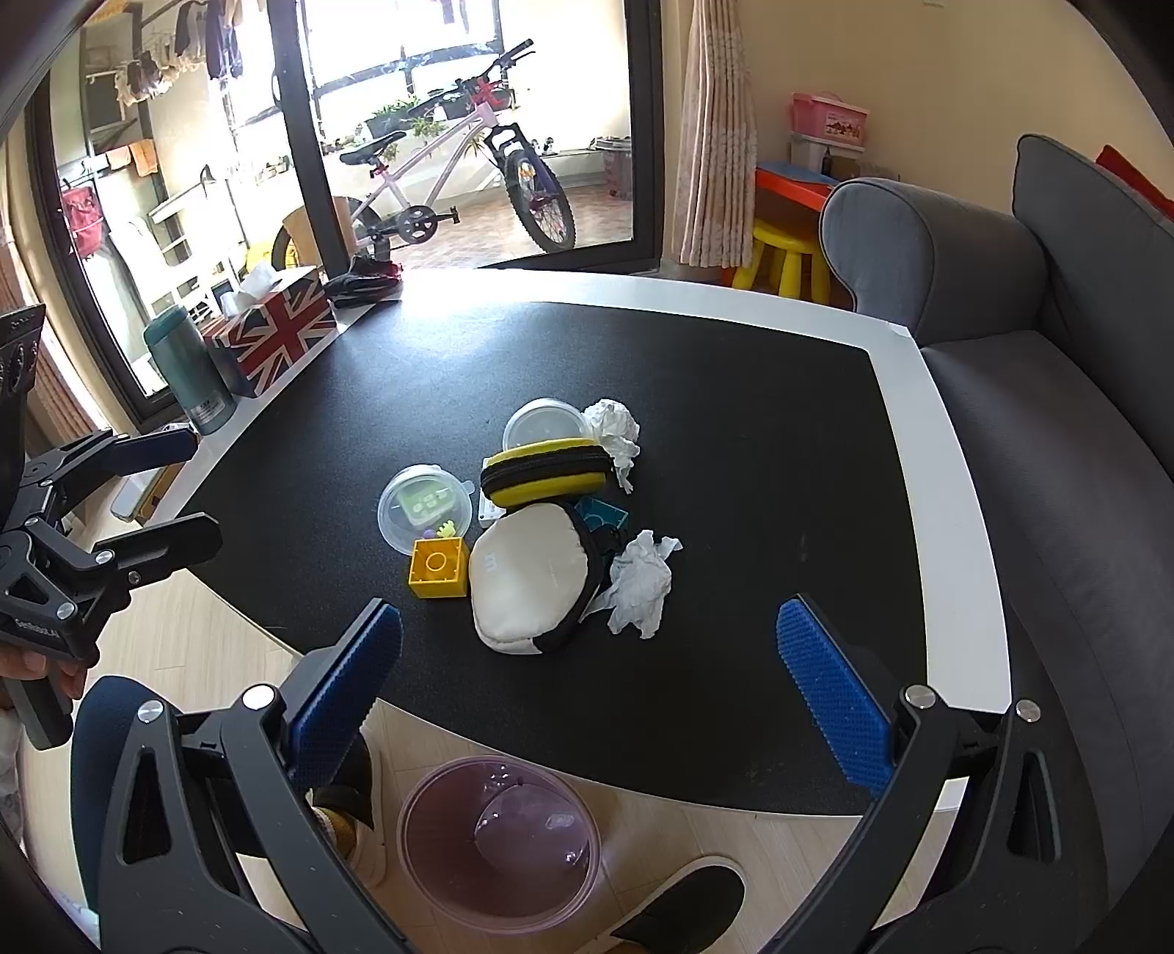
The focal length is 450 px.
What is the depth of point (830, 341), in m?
0.429
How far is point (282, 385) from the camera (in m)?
0.453
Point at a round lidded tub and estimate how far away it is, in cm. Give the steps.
Position in the image: (547, 425)
Opposite edges: (505, 426), (582, 415)
Span in pixels = sqrt((582 - 505)^2 + (426 - 415)^2) = 78 px
True span: about 5.1 cm
Depth = focal length * true span / span in pixels = 450 * 5.1 / 78 = 29.4 cm
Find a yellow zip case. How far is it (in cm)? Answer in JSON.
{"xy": [547, 470], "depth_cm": 24.0}
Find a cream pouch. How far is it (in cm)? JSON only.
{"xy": [532, 579], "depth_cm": 23.6}
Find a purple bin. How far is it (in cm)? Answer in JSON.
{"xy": [500, 844], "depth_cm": 45.4}
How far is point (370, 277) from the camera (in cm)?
57.1
